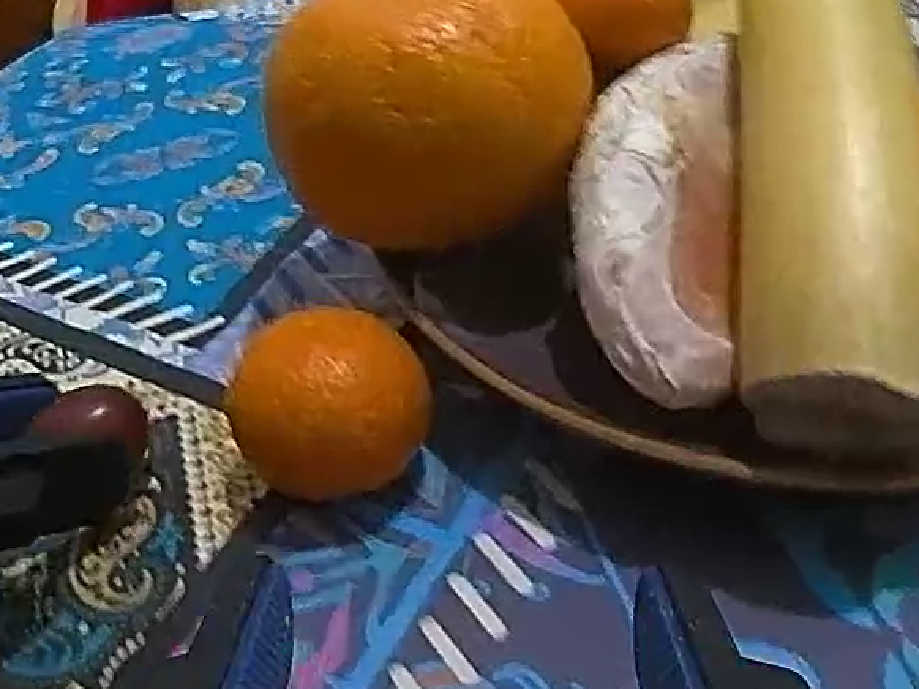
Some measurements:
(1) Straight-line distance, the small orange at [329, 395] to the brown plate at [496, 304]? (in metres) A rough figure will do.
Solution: About 0.05 m, straight-line.
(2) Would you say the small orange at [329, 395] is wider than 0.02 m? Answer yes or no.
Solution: yes
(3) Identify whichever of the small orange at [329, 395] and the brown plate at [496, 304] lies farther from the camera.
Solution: The farther one is the brown plate.
